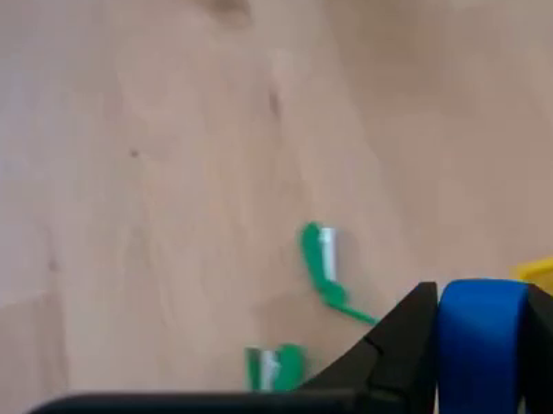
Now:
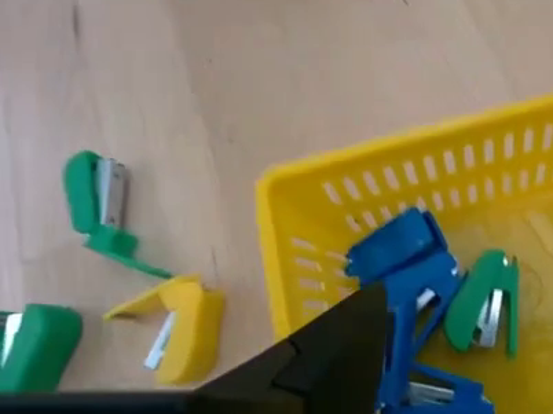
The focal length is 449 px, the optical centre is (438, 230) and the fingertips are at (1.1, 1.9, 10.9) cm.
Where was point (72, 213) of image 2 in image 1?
[310, 272]
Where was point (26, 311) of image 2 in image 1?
[281, 350]
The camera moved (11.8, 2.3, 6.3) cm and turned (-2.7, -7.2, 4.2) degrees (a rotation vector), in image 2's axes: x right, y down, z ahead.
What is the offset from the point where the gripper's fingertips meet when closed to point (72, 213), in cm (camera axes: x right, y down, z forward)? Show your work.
In image 1: (310, 272)
Lens distortion: small
Without the rotation = (310, 272) rotated by (2.7, 7.2, -4.2) degrees = (372, 257)
Disparity in x = 372 - 72 = 300 px
Pixels from centre = 372 - 438 = -66 px
Depth = (focal length * move right - pixels from centre * move ahead) / disparity = (449 * 11.8 - (-66) * 6.3) / 300 = (5298.2 - (-415.8)) / 300 = 5714 / 300 = 19.0 cm
Right of the camera ~ -15.7 cm
Down from the camera ~ -0.7 cm
Offset = (right, down, depth) - fingertips = (-15.7, -0.7, 19.0) - (1.1, 1.9, 10.9) = (-16.8, -2.6, 8.1) cm
Between the fingers? no
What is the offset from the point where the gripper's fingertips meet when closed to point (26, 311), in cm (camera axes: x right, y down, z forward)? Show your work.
In image 1: (281, 350)
Lens distortion: small
Without the rotation = (281, 350) rotated by (2.7, 7.2, -4.2) degrees = (351, 333)
Disparity in x = 351 - 26 = 325 px
Pixels from centre = 351 - 438 = -87 px
Depth = (focal length * move right - pixels from centre * move ahead) / disparity = (449 * 11.8 - (-87) * 6.3) / 325 = (5298.2 - (-548.1)) / 325 = 5846.3 / 325 = 18.0 cm
Right of the camera ~ -16.7 cm
Down from the camera ~ 3.3 cm
Offset = (right, down, depth) - fingertips = (-16.7, 3.3, 18.0) - (1.1, 1.9, 10.9) = (-17.8, 1.4, 7.1) cm
Between the fingers? no
